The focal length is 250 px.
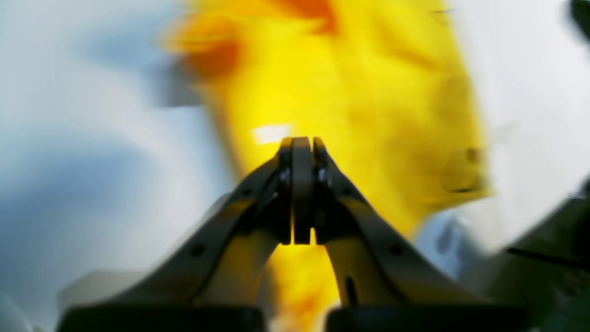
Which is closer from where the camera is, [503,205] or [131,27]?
[131,27]

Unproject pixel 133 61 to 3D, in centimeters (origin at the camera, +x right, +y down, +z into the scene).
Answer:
(-10.5, -6.8, 15.7)

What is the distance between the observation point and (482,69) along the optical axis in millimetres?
241

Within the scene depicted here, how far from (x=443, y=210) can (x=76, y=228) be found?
0.26m

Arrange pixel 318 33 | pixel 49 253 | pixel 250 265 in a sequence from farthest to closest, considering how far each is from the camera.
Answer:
pixel 318 33, pixel 49 253, pixel 250 265

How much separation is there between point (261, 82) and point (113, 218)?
0.13 meters

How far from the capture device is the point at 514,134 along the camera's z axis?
0.825 ft

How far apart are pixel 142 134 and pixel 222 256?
0.13 metres

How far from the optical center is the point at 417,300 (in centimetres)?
4.9

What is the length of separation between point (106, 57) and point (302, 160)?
5.77 inches

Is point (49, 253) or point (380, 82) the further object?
point (380, 82)

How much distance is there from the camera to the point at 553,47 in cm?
27.7

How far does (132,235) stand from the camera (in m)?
0.15

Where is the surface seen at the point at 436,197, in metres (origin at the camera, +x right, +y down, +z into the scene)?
(0.117, 0.025, 0.213)

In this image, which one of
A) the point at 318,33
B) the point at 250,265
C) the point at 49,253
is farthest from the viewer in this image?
the point at 318,33

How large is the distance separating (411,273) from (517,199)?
273 mm

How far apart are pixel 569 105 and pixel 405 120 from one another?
0.24 m

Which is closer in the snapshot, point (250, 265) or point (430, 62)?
point (250, 265)

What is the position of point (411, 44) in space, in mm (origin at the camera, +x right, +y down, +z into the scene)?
(94, -105, 210)

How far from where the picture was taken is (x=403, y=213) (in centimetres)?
20.5

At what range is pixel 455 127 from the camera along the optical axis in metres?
0.22

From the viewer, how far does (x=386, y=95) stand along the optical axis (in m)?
0.20

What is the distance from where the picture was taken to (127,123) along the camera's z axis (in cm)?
15.6
